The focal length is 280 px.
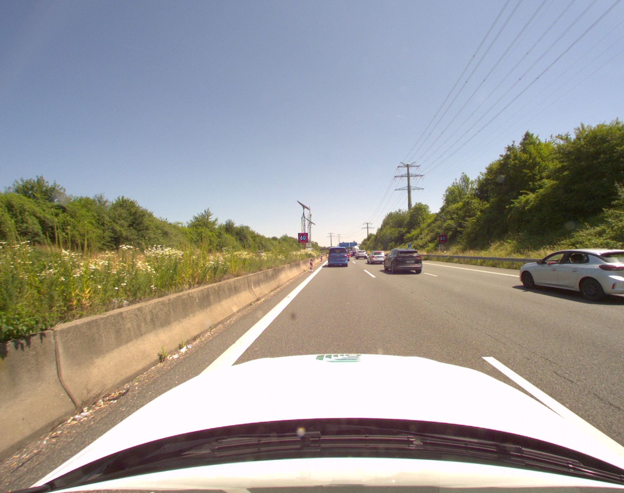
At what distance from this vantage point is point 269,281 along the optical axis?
36.3 ft

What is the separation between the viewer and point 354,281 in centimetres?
1374

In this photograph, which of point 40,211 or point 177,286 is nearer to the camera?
point 177,286

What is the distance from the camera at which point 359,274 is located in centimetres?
1775

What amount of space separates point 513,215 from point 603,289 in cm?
2521

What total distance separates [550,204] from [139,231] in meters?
49.7

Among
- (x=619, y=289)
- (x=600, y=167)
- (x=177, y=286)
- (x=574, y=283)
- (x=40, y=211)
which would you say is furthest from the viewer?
(x=40, y=211)

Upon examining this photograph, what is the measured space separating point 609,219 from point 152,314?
2743 cm

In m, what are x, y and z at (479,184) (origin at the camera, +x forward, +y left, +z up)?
(40.34, -25.64, 9.30)

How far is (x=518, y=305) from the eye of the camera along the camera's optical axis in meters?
6.77

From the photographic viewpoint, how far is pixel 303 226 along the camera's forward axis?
32615 mm

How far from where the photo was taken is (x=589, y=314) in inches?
221

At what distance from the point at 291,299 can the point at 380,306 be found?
9.68ft

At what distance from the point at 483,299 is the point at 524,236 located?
23.1 metres

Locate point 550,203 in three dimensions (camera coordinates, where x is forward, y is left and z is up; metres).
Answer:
(23.70, -21.92, 3.88)

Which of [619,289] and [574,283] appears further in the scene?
[574,283]

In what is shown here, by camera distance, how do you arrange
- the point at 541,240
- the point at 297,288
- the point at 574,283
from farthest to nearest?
the point at 541,240, the point at 297,288, the point at 574,283

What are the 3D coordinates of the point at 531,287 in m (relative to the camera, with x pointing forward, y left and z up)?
(9.57, -8.10, -1.48)

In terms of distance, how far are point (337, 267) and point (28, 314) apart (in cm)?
2346

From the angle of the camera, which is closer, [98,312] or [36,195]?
[98,312]

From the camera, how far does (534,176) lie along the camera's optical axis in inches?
1110

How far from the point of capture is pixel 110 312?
3723 mm

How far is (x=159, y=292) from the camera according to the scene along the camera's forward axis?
16.4ft
